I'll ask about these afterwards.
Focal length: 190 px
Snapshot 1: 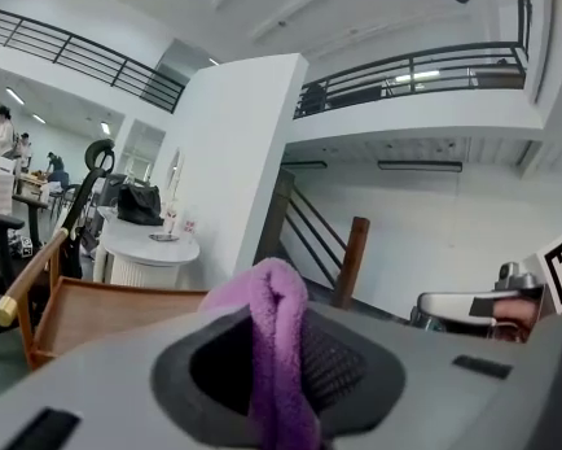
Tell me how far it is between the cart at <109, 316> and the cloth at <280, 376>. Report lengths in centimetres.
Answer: 49 cm
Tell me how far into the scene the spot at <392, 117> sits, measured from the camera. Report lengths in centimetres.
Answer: 186 cm
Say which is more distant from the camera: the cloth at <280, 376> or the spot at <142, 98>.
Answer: the spot at <142, 98>
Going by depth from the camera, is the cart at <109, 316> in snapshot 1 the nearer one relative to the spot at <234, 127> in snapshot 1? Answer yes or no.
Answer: yes
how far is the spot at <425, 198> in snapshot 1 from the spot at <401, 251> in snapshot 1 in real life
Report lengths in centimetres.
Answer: 90 cm
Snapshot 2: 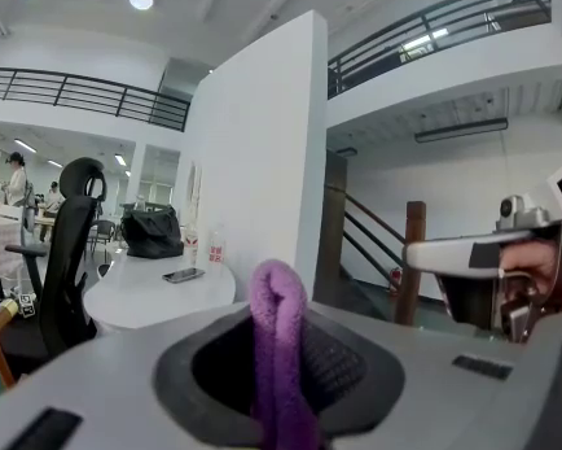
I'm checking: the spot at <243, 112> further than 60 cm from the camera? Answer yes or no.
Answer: yes
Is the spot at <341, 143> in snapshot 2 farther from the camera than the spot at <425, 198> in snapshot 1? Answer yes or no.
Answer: yes
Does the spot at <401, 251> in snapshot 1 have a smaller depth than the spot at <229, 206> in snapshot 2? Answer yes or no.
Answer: no
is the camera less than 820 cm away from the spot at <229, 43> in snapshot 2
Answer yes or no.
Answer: yes
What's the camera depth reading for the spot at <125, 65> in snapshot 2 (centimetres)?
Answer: 267 cm
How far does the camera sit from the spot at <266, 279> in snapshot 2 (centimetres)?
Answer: 9 cm
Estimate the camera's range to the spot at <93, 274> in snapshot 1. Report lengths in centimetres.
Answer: 100 cm
